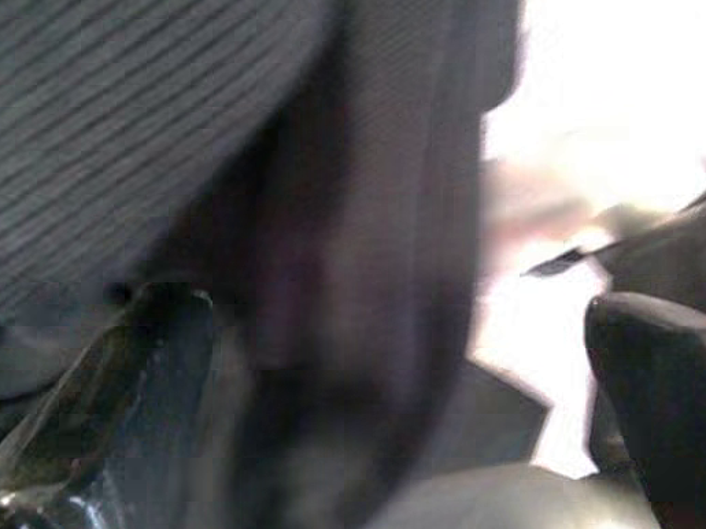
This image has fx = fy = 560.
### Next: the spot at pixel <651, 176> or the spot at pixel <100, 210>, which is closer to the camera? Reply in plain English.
Should be the spot at pixel <100, 210>.

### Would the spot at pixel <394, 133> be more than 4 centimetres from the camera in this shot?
Yes.

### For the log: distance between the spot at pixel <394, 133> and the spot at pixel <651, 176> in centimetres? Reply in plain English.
~30.3 centimetres

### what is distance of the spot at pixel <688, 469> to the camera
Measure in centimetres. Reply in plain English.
7.6 centimetres or so.

